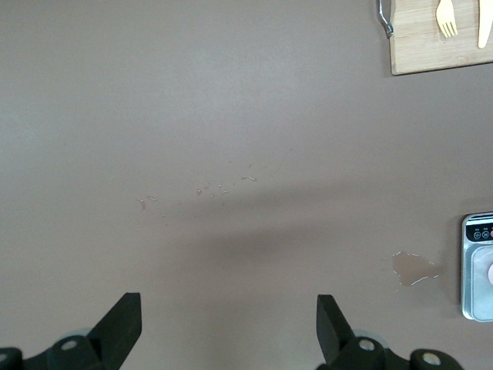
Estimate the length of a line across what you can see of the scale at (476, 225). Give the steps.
Real size ≈ 20.3 cm
Edge pixels: (477, 213), (477, 321)
Apparent size = 321 - 213 = 108 px
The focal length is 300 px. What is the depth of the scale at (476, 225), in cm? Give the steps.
Distance = focal length * real size / apparent size = 300 * 20.3 / 108 = 56.4 cm
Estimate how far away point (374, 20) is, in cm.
47.7
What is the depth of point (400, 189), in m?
0.529
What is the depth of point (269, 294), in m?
0.570
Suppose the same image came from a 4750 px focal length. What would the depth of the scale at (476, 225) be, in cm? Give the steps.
Distance = focal length * real size / apparent size = 4750 * 20.3 / 108 = 892.8 cm
